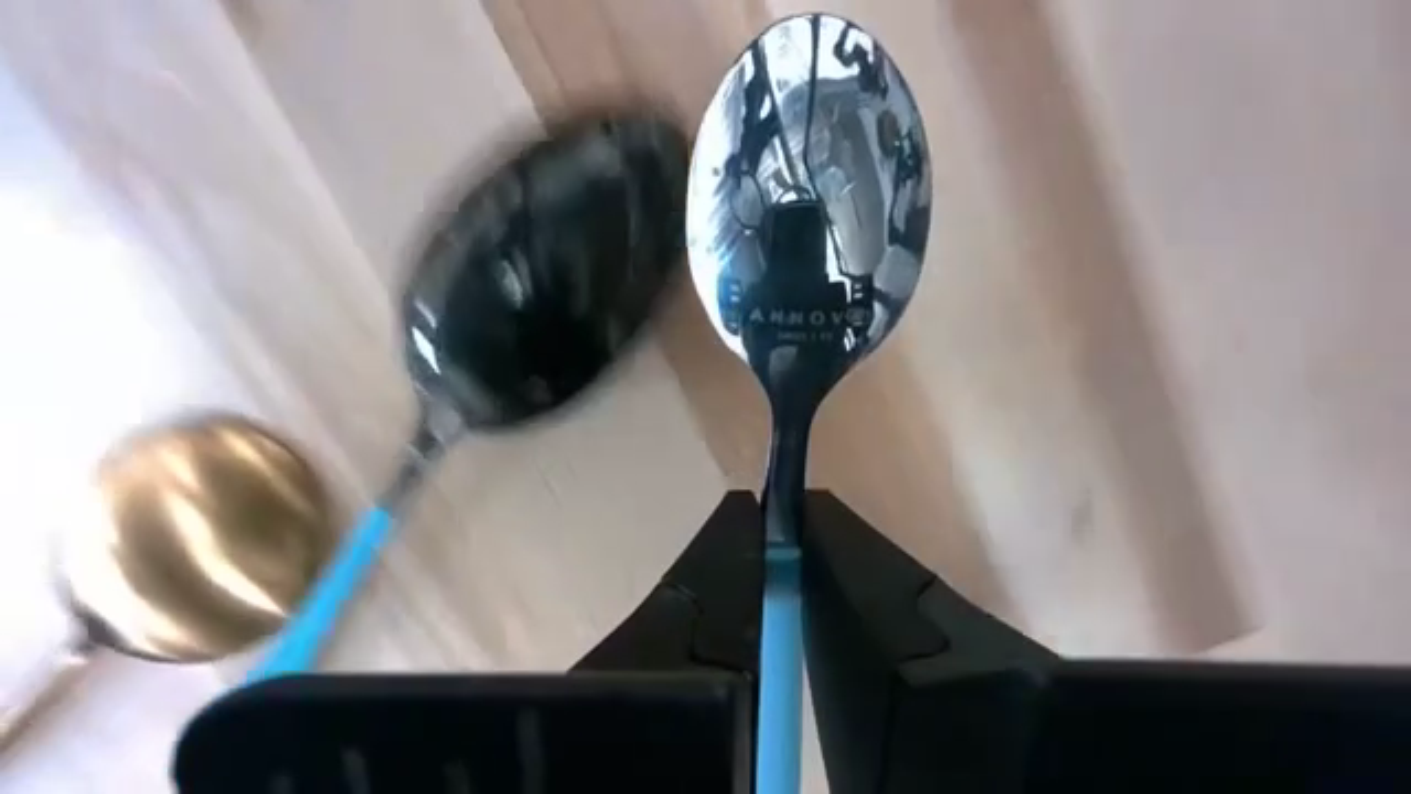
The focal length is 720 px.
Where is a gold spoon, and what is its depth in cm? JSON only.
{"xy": [199, 539], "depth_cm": 16.2}
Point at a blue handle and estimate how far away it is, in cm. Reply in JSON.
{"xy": [325, 603], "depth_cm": 16.5}
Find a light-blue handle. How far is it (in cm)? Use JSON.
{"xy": [781, 638], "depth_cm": 9.4}
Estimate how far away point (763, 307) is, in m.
0.096
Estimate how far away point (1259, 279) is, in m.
0.134
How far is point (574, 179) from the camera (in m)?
0.128
